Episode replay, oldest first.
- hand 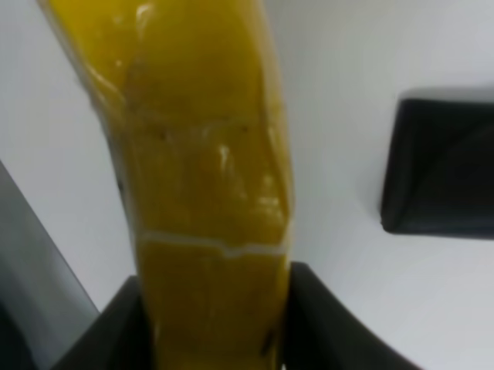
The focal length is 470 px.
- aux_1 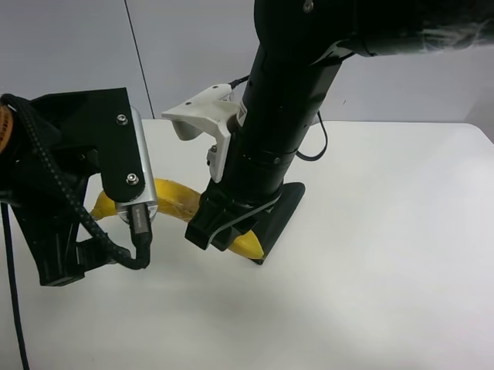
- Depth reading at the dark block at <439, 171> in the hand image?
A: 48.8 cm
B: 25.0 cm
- B: 25.0 cm
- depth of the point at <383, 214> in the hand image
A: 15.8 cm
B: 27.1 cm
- B: 27.1 cm
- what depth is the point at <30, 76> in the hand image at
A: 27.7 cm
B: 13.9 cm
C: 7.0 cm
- A: 27.7 cm
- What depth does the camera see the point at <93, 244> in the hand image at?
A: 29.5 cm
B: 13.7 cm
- A: 29.5 cm
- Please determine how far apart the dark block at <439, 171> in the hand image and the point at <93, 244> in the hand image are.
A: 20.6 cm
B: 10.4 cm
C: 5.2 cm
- A: 20.6 cm
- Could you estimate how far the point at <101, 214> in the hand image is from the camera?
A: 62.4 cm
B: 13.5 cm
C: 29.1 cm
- C: 29.1 cm
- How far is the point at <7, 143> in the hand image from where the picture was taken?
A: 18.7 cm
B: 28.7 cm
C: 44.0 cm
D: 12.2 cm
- B: 28.7 cm
